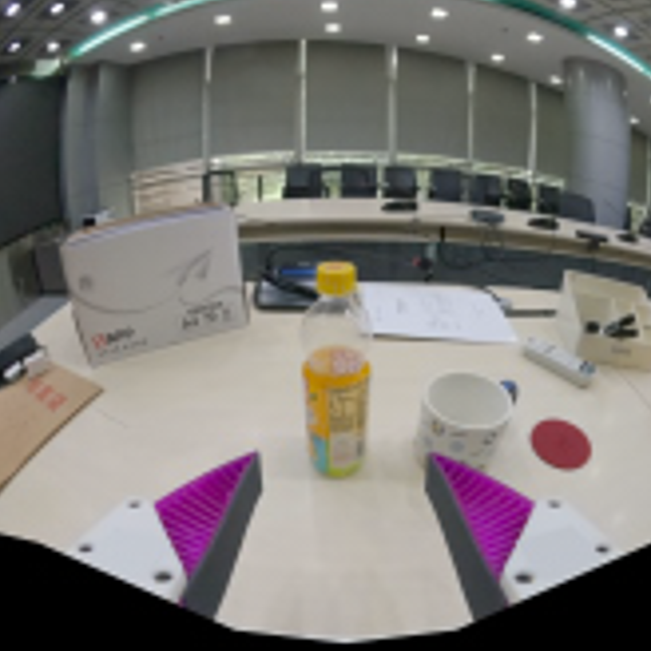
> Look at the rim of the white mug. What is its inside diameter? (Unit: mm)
87 mm.
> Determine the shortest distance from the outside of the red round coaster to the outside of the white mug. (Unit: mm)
56 mm.
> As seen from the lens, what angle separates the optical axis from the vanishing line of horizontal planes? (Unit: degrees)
27 deg.
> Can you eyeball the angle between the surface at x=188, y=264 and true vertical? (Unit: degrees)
2 deg.
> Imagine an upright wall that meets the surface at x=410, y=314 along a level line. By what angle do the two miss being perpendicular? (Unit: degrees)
2 deg.
